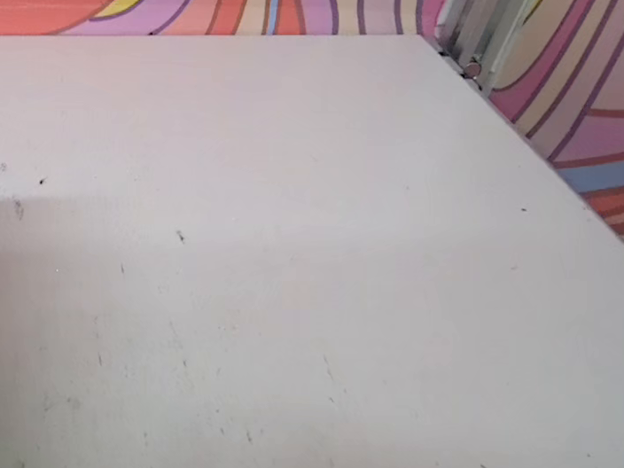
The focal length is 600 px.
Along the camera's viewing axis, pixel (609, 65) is 43 cm out.
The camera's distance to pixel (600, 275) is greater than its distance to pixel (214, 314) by 8 cm.
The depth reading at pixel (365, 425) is 22 cm.
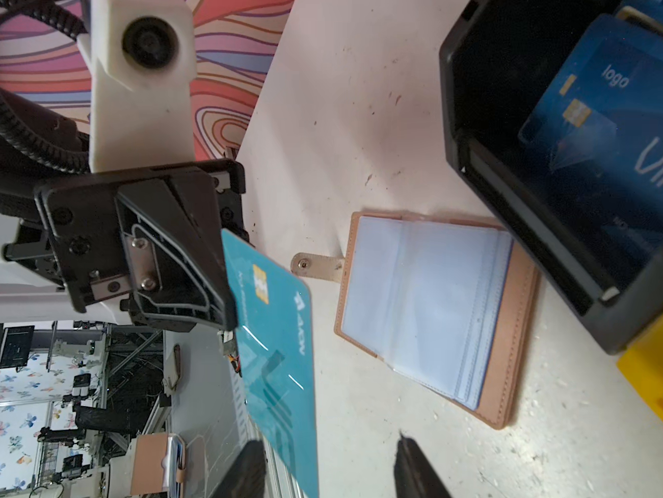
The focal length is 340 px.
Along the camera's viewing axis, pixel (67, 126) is 21 cm out.
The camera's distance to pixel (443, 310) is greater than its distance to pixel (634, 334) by 10 cm.
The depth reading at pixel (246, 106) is 63 cm.
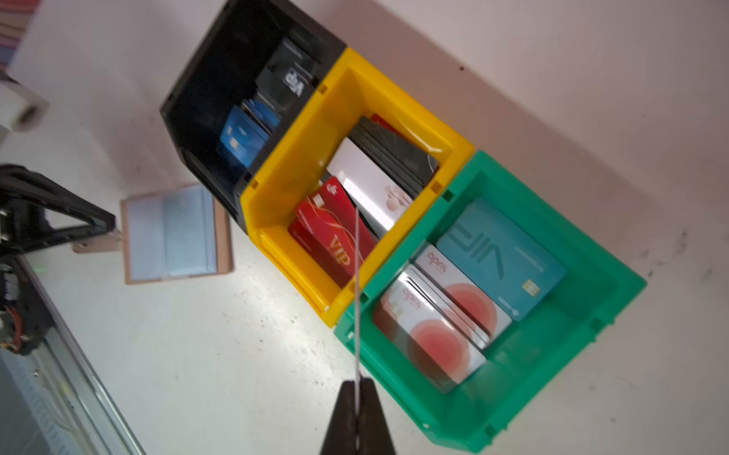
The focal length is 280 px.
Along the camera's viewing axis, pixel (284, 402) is 30 cm out.
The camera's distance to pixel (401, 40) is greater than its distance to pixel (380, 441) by 22 cm.
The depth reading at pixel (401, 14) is 29 cm.
